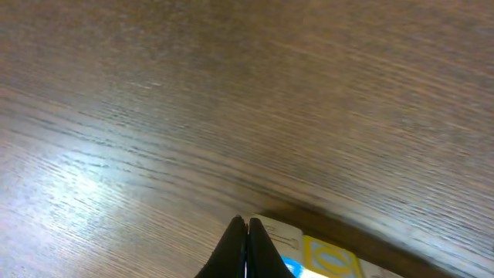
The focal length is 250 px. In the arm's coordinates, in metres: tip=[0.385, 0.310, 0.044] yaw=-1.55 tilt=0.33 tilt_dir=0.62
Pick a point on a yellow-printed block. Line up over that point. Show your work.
Yellow-printed block: pixel (332, 259)
Spot straight below the gripper: (261, 185)
Error right in the image: about 0.039 m
Error up in the image: about -0.033 m
Image right, in the arm's axes = (cos(yaw), sin(yaw)) = (cos(-1.55), sin(-1.55)) = (0.021, -1.000)
Image up, in the arm's axes = (-sin(yaw), cos(yaw)) = (1.000, 0.021)
Move = error right * image right + error up * image up = 0.039 * (0.021, -1.000) + (-0.033) * (1.000, 0.021) = (-0.032, -0.040) m
Target = tip + move = (0.385, 0.310) + (-0.032, -0.040) = (0.353, 0.270) m
Length of the move = sqrt((-0.032)^2 + (-0.040)^2) = 0.051 m
Lined up before the move (within 0.02 m)? 0.051 >= 0.02, so no
